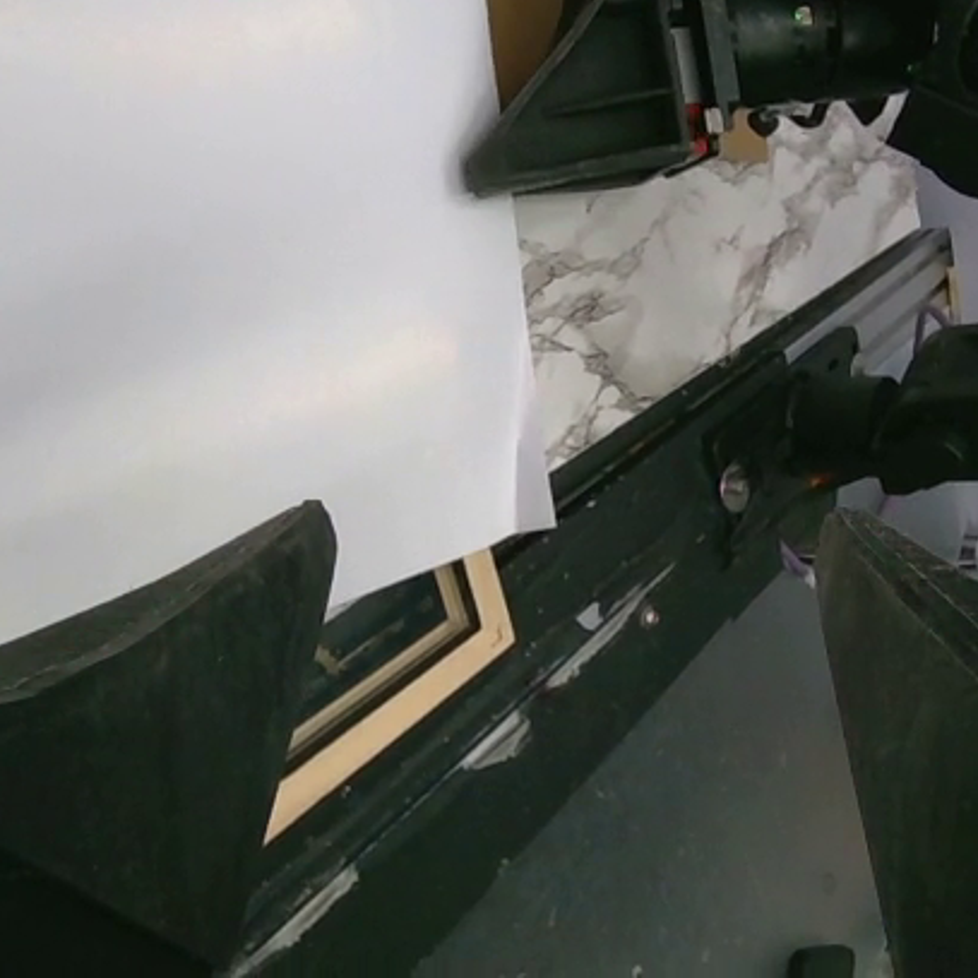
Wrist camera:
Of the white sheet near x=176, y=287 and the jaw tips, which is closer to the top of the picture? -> the white sheet near x=176, y=287
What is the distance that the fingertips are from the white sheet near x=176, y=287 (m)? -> 0.203
